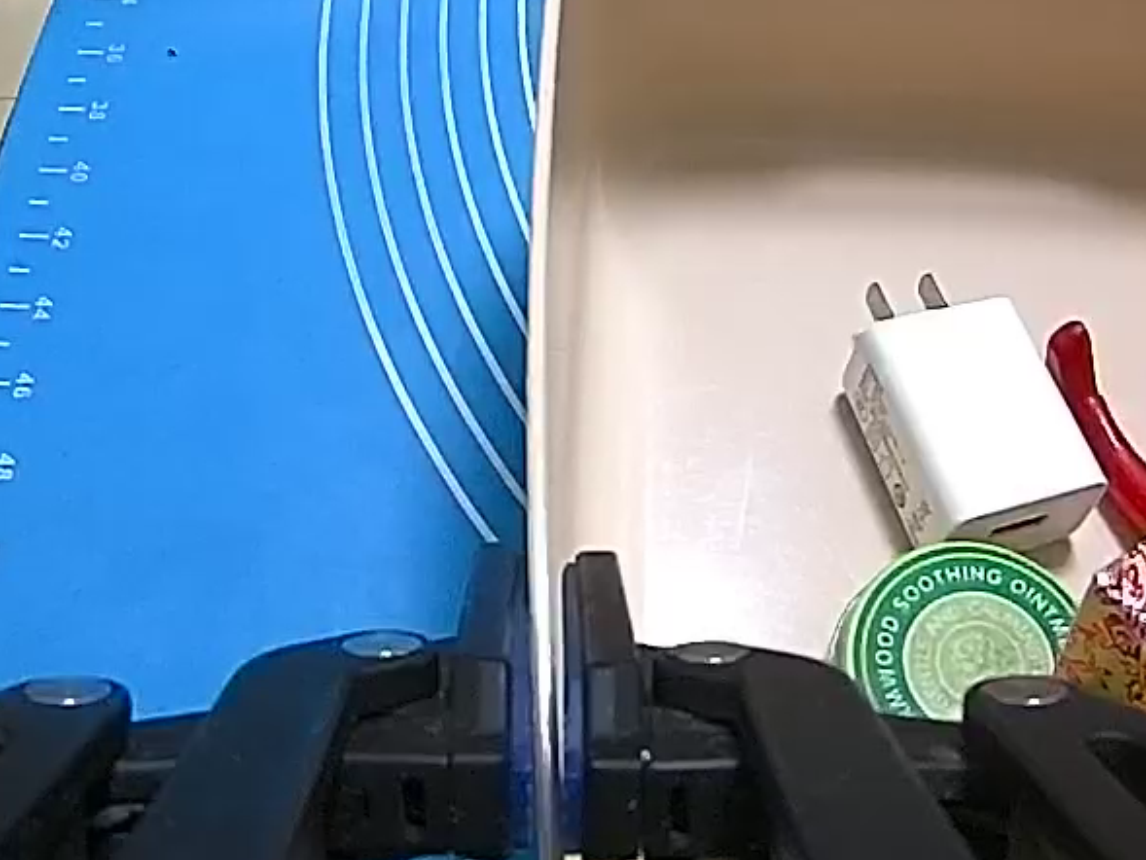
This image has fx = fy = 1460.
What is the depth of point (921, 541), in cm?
26.8
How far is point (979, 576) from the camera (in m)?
0.25
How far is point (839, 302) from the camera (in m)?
0.31
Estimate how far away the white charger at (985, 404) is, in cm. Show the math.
Real span ≈ 3.8 cm
Endpoints: (872, 457), (1047, 376)
Span in pixels = √((1047 − 872)² + (457 − 376)²) = 193 px
Distance = focal length × real span / span in pixels = 1460 × 3.8 / 193 = 28.7 cm
